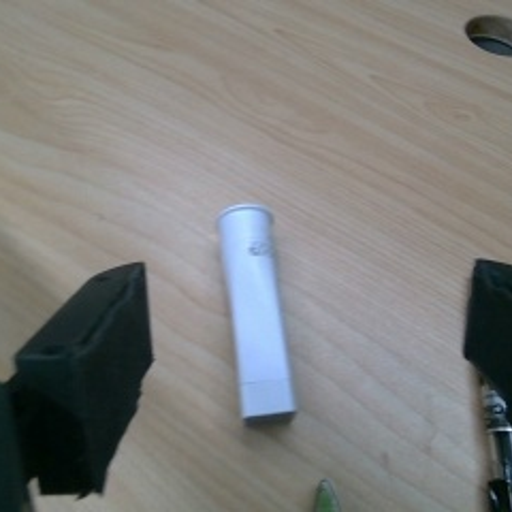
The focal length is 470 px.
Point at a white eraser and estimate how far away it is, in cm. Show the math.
Location: (244, 218)
Endpoints: (243, 204), (269, 418)
Size in the image = √((269 - 243)² + (418 - 204)²) = 216 px
True size ≈ 8.8 cm
Distance = focal length × true size / size in the image = 470 × 8.8 / 216 = 19.1 cm
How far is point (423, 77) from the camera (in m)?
0.29
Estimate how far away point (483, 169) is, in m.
0.25
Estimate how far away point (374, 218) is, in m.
0.23
